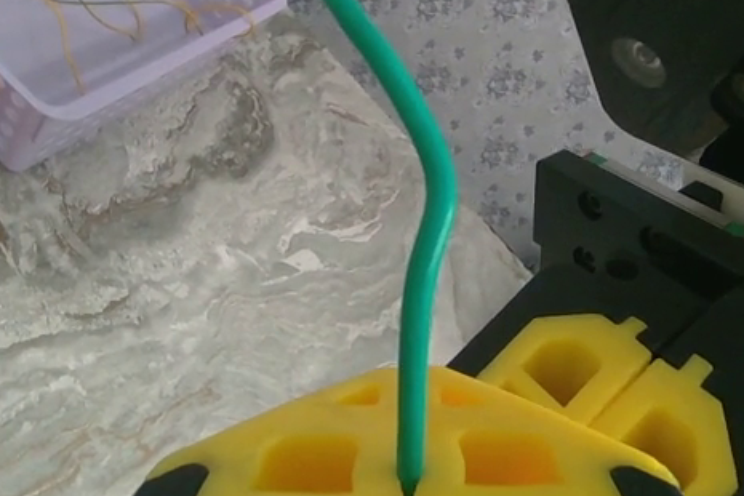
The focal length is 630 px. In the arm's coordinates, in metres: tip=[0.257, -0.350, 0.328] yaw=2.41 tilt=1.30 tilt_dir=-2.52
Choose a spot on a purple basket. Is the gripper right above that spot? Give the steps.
Purple basket: pixel (136, 76)
Spot straight below the gripper: below the image
Gap right in the image ≈ -0.043 m
Gap up in the image ≈ 0.271 m
Image right, in the arm's axes = (cos(yaw), sin(yaw)) = (cos(2.41), sin(2.41)) = (-0.744, 0.668)
Image up, in the arm's axes = (-sin(yaw), cos(yaw)) = (-0.668, -0.744)
Move = gap right × image right + gap up × image up = -0.043 × (-0.744, 0.668) + 0.271 × (-0.668, -0.744) = (-0.149, -0.230) m
Target = tip + move = (0.257, -0.350) + (-0.149, -0.230) = (0.108, -0.580) m
Length of the move = √((-0.149)² + (-0.230)²) = 0.274 m
Lined up (within 0.02 m)? 0.274 ≥ 0.02, so no
